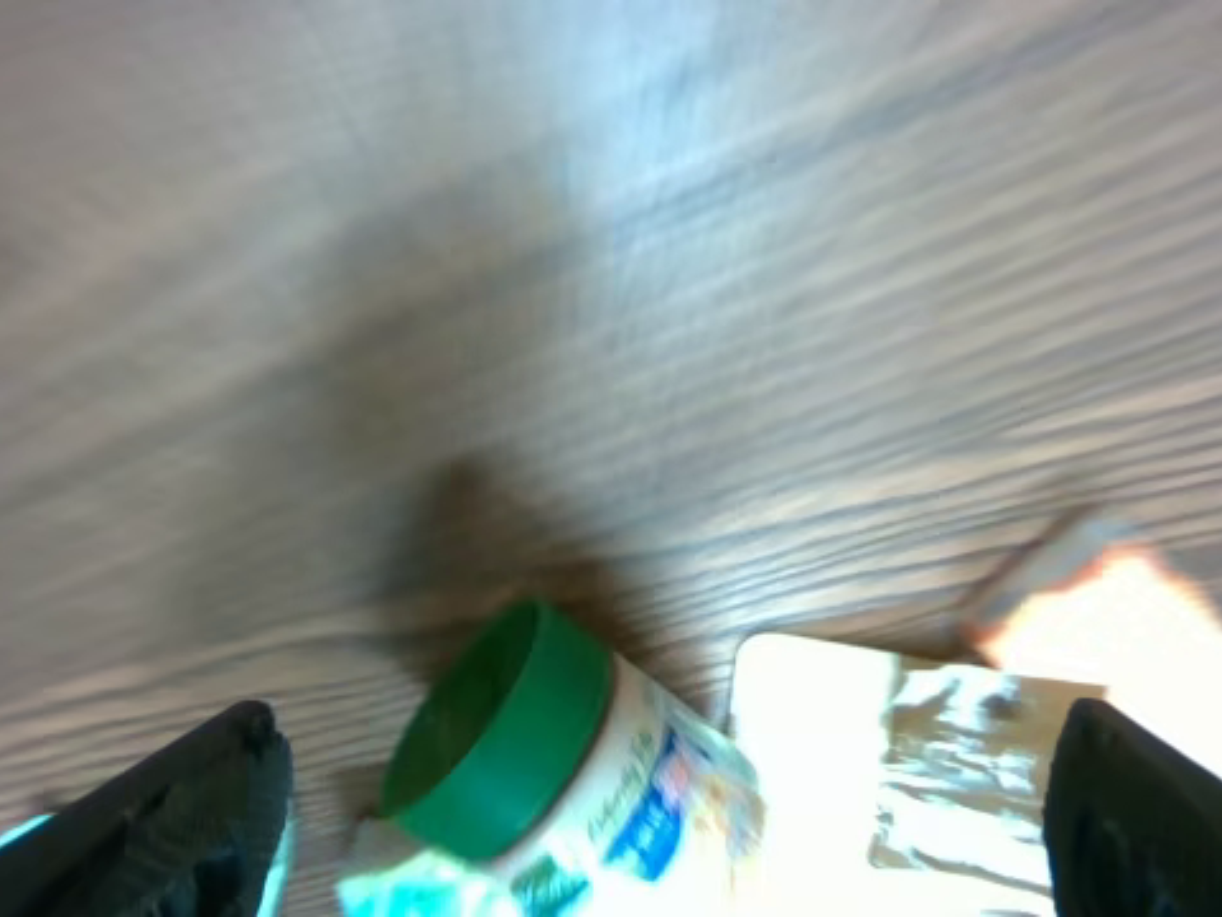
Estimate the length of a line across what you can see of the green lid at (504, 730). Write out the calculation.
Physical size ≈ 5.8 cm
Opposite edges: (424, 839), (578, 630)
Apparent size = sqrt((578 - 424)^2 + (839 - 630)^2) = 260 px
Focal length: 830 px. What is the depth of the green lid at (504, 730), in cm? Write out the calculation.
Distance from the camera = focal length * physical size / apparent size = 830 * 5.8 / 260 = 18.5 cm
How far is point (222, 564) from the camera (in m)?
0.231
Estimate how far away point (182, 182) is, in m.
0.203
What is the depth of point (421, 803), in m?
0.185
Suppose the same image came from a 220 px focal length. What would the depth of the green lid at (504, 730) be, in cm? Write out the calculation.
Distance from the camera = focal length * physical size / apparent size = 220 * 5.8 / 260 = 4.9 cm
